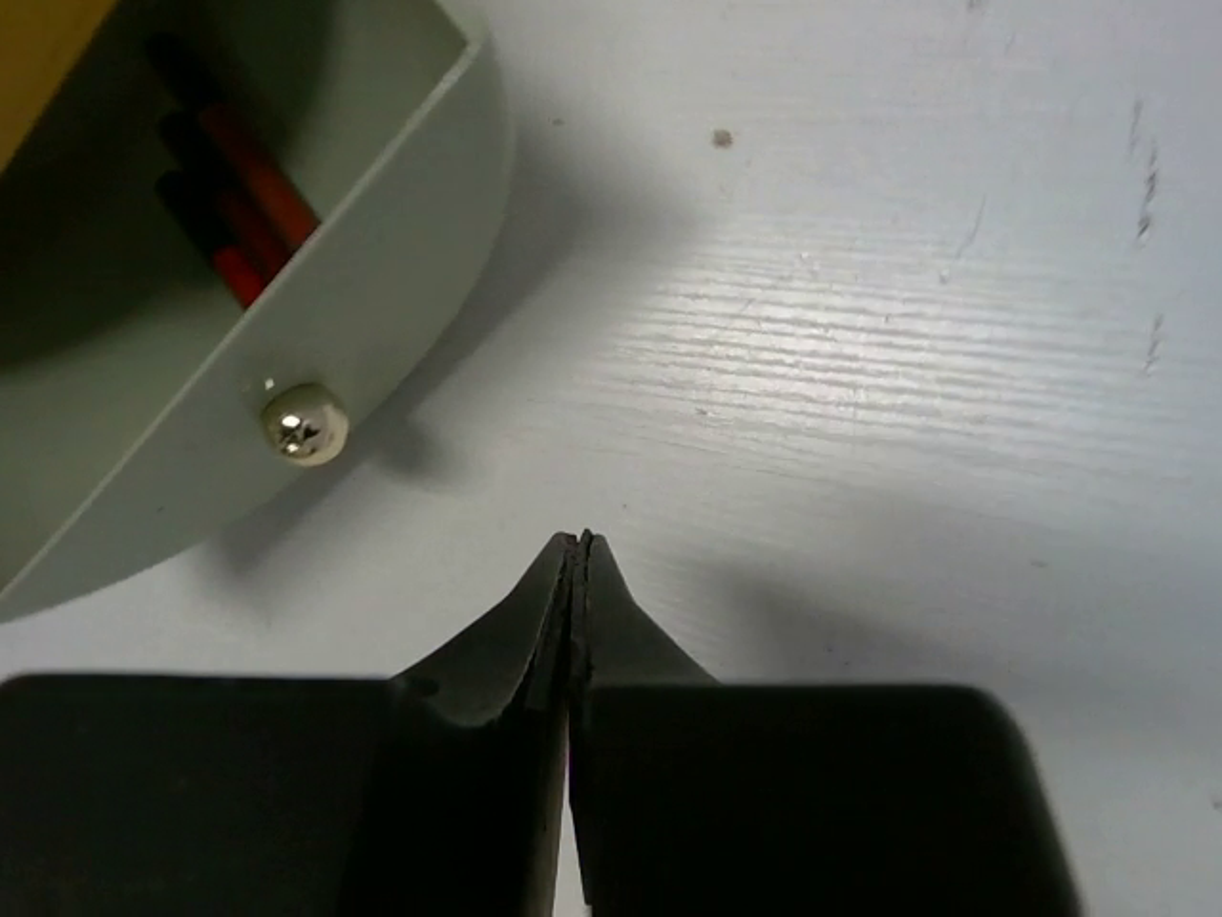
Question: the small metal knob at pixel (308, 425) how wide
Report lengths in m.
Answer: 0.021

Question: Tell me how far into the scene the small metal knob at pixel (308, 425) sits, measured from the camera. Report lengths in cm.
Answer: 20.2

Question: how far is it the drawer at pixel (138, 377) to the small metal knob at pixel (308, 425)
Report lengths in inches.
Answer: 4.3

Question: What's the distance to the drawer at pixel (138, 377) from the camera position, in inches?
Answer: 10.4

